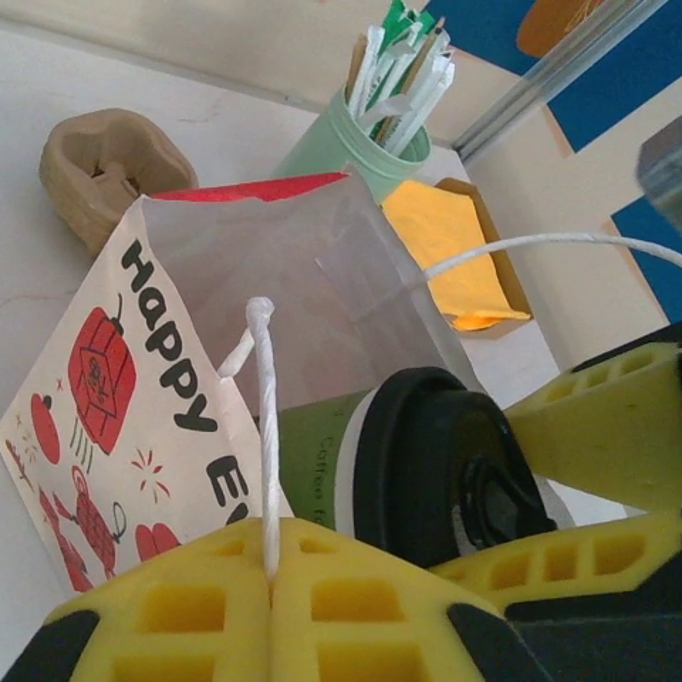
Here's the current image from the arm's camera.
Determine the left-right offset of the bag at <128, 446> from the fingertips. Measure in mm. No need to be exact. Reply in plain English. Around 51 mm left.
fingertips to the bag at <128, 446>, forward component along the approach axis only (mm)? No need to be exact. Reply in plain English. 94 mm or so.
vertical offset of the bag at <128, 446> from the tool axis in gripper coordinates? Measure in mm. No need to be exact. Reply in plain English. You'd move 49 mm down.
